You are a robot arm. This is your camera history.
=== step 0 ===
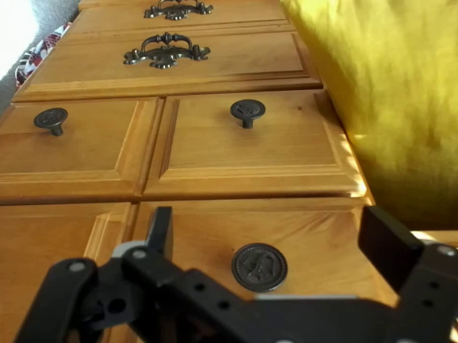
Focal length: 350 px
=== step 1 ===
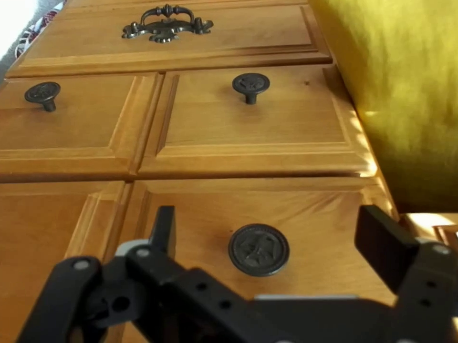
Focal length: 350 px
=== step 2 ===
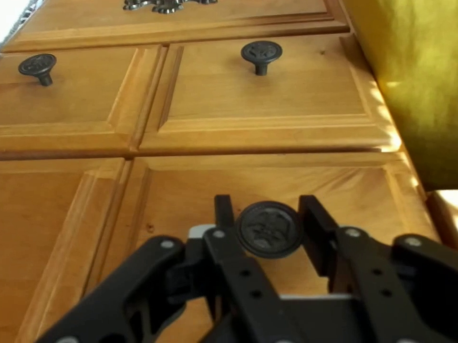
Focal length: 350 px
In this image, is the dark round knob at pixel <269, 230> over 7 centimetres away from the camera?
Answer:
Yep.
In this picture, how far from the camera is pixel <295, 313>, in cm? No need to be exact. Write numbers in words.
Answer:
Nine centimetres.
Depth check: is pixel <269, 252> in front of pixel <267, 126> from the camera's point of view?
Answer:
Yep.
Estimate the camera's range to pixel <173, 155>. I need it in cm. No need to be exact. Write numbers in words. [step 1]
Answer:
Twenty-seven centimetres.
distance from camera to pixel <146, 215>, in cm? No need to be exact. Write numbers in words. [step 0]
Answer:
Twenty-six centimetres.
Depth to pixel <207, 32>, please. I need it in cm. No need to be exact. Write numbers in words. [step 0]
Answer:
Forty-eight centimetres.
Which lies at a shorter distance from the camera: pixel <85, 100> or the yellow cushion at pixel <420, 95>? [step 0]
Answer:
The yellow cushion at pixel <420, 95>.
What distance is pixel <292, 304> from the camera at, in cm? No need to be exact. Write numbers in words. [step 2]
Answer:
Nine centimetres.
